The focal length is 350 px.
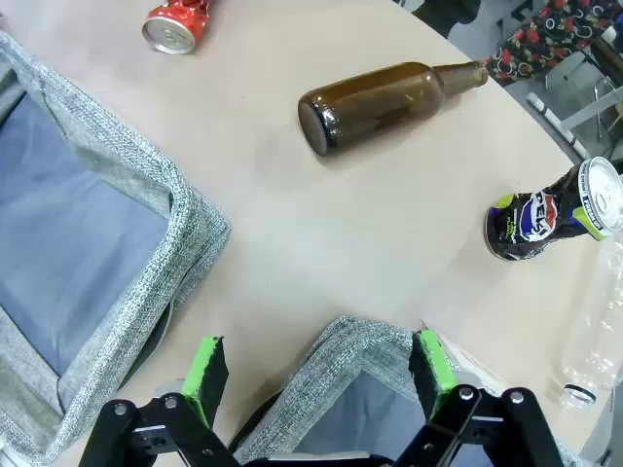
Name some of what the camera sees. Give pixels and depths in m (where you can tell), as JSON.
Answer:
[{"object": "basket", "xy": [361, 341], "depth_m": 0.205}, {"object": "clear plastic bottle", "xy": [594, 331]}]

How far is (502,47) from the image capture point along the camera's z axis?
38.91 inches

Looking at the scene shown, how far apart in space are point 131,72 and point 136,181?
142 millimetres

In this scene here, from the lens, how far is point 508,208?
0.27 meters

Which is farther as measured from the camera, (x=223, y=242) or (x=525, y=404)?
(x=223, y=242)

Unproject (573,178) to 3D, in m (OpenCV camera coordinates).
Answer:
(0.180, -0.044, 0.192)

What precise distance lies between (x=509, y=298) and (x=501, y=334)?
1.38 inches

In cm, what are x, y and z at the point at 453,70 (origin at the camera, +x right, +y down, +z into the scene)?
(12.7, -15.5, 27.4)

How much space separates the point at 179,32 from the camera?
24.8 centimetres

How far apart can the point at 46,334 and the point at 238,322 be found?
164 millimetres

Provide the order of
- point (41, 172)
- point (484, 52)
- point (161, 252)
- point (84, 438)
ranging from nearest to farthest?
point (161, 252)
point (84, 438)
point (41, 172)
point (484, 52)

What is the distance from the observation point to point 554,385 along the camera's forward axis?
29.1 centimetres

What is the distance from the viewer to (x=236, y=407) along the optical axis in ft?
0.80

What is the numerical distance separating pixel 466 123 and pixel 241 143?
8.61 inches

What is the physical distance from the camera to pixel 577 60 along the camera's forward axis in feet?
5.26

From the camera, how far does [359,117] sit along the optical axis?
0.24m

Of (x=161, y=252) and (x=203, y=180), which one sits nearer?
(x=161, y=252)

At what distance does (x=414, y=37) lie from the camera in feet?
1.05
